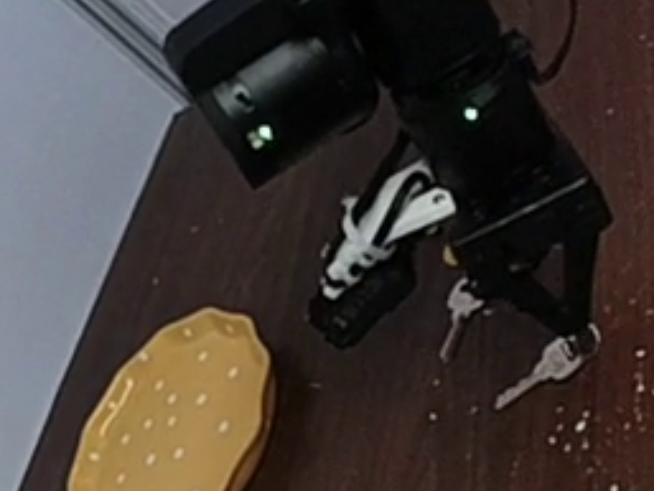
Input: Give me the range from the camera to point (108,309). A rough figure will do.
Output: Approximately 79 cm
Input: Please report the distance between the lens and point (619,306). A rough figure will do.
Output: Approximately 42 cm
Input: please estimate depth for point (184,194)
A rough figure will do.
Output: Approximately 83 cm
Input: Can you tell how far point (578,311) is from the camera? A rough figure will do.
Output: Approximately 40 cm
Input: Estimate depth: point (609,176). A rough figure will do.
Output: Approximately 47 cm
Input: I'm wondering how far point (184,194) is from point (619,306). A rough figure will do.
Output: Approximately 51 cm
